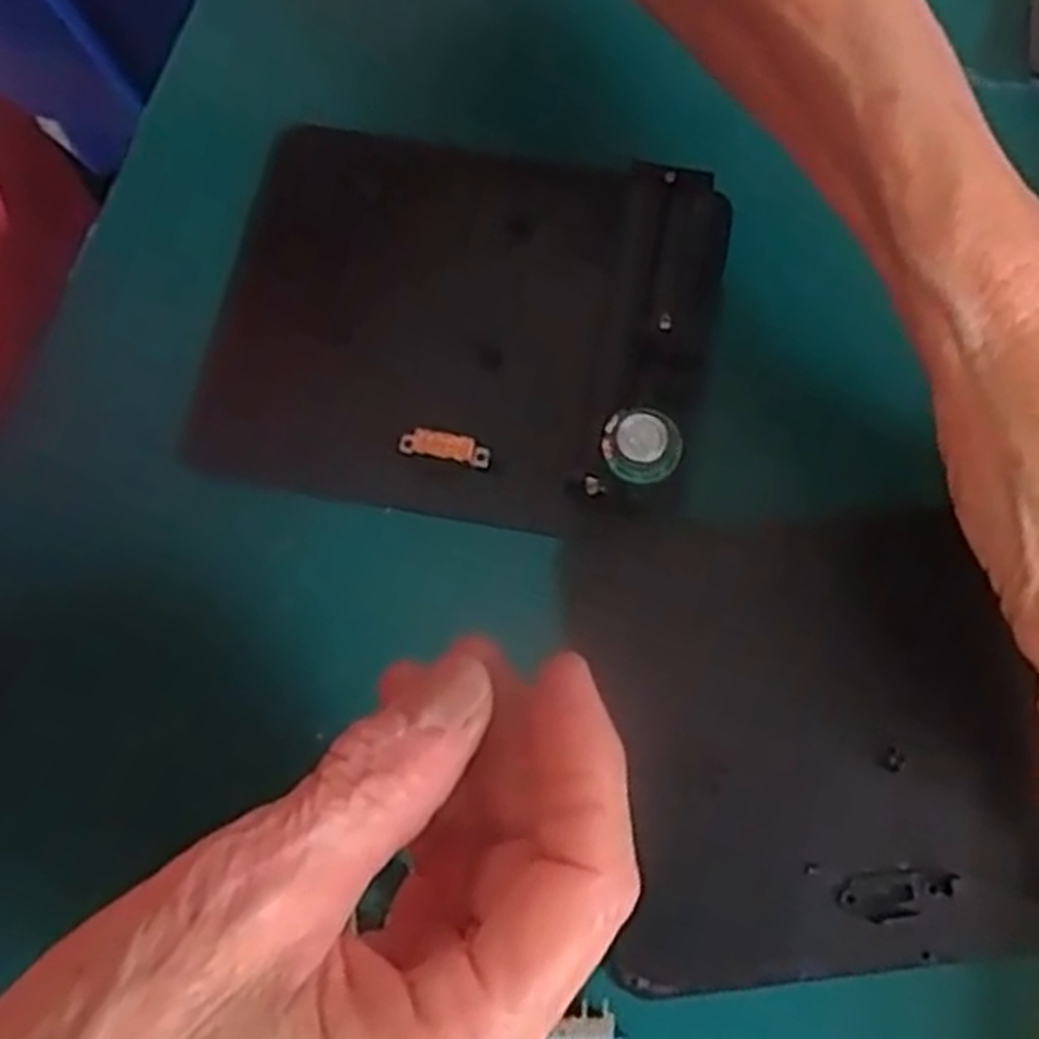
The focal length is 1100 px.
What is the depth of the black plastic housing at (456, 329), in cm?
30.0
